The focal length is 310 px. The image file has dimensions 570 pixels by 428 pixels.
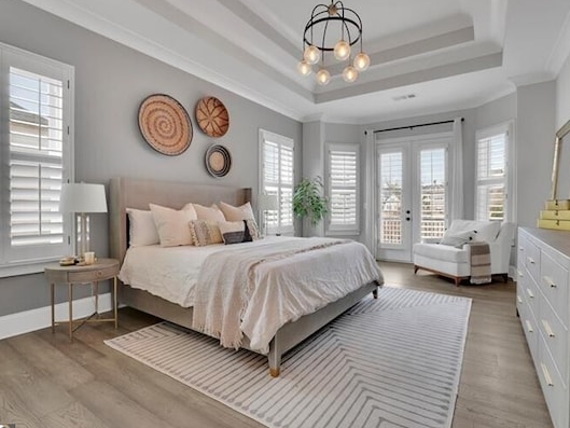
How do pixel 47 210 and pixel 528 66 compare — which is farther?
pixel 528 66

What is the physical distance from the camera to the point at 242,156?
5032 mm

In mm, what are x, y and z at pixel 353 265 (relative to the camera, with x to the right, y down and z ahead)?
(708, 529, 3159)

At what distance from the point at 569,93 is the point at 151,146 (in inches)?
183

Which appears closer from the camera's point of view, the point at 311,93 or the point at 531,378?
the point at 531,378

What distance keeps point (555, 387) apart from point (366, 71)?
4590 millimetres

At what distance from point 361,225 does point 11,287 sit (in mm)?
5511

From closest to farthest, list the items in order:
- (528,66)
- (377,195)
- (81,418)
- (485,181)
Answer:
1. (81,418)
2. (528,66)
3. (485,181)
4. (377,195)

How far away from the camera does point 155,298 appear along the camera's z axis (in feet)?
9.59

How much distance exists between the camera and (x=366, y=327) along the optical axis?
2899 millimetres

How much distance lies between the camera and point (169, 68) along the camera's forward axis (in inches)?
154

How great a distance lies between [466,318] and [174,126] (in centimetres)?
396

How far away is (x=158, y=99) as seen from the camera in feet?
12.3

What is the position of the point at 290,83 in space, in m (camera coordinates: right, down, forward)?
(0.09, -2.07, 4.97)

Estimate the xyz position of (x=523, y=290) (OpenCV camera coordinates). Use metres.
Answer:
(2.03, 0.65, 2.60)

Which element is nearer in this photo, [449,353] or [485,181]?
[449,353]

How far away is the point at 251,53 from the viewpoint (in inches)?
167

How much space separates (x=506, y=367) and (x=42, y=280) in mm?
3882

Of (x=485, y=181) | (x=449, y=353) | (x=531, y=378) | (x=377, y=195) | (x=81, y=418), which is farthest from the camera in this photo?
(x=377, y=195)

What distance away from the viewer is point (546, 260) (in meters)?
1.65

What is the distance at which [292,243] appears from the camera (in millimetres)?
3367

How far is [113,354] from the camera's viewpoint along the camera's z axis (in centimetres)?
240

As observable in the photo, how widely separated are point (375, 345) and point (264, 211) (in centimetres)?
311
